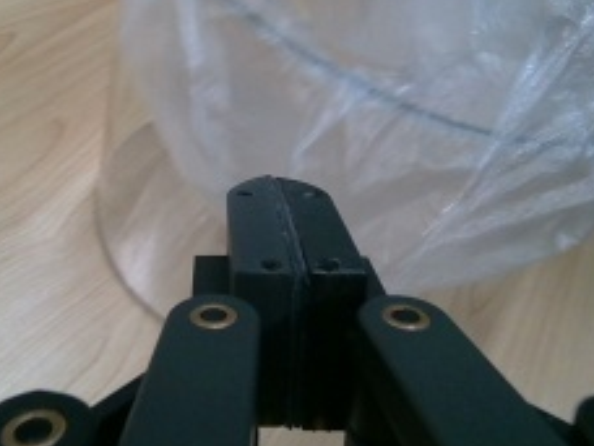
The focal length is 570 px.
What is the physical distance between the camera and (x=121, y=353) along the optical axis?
0.732 ft

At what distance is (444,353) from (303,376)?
0.080 ft

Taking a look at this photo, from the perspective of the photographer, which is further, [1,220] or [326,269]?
[1,220]

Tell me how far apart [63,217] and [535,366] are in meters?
0.247

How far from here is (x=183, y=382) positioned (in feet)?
0.200

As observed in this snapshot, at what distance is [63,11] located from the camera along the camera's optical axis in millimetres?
311

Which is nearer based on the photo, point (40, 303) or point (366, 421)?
point (366, 421)

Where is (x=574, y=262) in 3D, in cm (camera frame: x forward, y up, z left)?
(37.1, -2.3, -16.7)

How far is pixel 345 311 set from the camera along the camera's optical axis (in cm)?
8.5

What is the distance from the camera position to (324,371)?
87mm

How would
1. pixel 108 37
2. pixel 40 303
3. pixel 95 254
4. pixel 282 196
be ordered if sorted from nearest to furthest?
pixel 282 196, pixel 40 303, pixel 95 254, pixel 108 37

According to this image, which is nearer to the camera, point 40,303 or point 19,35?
point 40,303

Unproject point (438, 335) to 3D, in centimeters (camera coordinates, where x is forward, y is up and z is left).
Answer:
(7.4, -1.4, -1.7)

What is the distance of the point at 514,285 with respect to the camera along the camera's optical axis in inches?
13.31

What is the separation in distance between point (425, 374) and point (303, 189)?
0.069 m

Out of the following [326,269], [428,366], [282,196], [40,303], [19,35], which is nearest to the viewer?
[428,366]

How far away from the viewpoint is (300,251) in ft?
0.296

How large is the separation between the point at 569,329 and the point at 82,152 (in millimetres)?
279

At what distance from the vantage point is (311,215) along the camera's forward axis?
0.107m

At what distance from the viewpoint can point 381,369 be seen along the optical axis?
69mm

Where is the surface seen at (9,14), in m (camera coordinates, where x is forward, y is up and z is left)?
(0.294, 0.117, 0.162)

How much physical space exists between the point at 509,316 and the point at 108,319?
21.3 centimetres

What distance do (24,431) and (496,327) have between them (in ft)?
0.956
